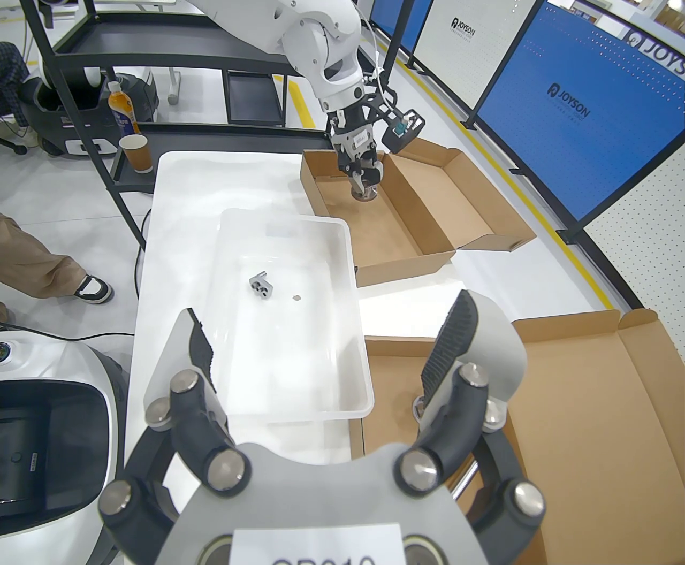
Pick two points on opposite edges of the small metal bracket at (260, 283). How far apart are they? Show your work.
Real span ≈ 4.5 cm
Edges: (256, 274), (267, 298)
Span in the image = √((267 − 256)² + (298 − 274)²) = 26 px
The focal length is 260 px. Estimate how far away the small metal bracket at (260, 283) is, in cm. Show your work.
Depth = focal length × real span ÷ span in the image = 260 × 4.5 ÷ 26 = 45.0 cm
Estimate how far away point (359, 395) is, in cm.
30.8
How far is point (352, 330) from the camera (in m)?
0.340
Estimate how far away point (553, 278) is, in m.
1.565
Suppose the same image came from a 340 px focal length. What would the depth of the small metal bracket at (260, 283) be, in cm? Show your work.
Depth = focal length × real span ÷ span in the image = 340 × 4.5 ÷ 26 = 58.8 cm
